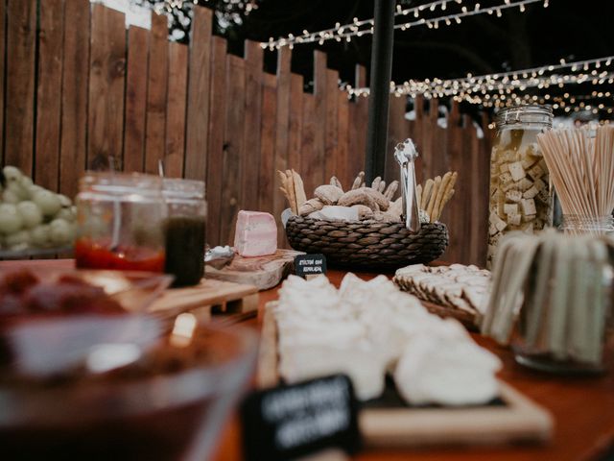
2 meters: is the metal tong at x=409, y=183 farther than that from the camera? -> No.
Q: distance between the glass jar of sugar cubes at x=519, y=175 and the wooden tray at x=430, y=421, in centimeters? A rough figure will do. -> Roughly 66 centimeters.
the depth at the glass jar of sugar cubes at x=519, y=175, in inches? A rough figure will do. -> Depth: 47 inches.
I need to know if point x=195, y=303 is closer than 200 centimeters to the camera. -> Yes.
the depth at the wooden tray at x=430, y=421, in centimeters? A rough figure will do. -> Around 63 centimeters.
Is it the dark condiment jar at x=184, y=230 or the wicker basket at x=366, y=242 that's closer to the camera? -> The dark condiment jar is nearer the lens.
